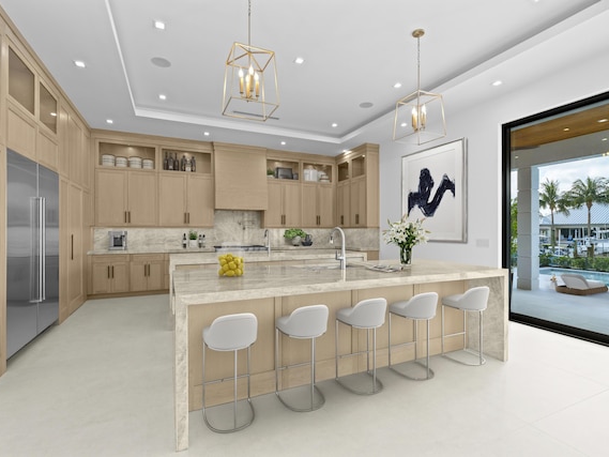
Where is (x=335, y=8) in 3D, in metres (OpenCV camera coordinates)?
(0.27, -1.94, 2.90)

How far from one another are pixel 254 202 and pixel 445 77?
408 cm

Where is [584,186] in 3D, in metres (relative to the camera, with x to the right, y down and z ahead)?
(3.17, -0.47, 3.76)

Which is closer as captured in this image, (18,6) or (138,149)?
(18,6)

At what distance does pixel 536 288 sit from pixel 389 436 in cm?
339

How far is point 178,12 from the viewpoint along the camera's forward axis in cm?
294

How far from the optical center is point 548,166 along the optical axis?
4112 millimetres

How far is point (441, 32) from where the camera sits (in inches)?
127

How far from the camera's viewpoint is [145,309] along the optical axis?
500 centimetres

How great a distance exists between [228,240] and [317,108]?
331 cm

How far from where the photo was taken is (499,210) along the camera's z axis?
14.4ft

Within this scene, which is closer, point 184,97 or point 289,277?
point 289,277

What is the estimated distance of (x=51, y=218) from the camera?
3.75 metres

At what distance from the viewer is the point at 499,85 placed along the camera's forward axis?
4.03m

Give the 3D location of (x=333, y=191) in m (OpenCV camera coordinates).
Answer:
(0.67, -0.88, 7.76)

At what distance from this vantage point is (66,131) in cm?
443

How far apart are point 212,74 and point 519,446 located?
453 centimetres

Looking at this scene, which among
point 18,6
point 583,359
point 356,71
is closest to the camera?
point 18,6

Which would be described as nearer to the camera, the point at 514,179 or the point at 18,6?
the point at 18,6

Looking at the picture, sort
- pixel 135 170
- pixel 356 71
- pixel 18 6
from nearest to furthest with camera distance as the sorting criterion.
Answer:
pixel 18 6, pixel 356 71, pixel 135 170

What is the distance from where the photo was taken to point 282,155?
23.9 feet

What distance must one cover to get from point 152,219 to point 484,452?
5.96 meters

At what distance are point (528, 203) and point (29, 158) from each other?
5684 mm
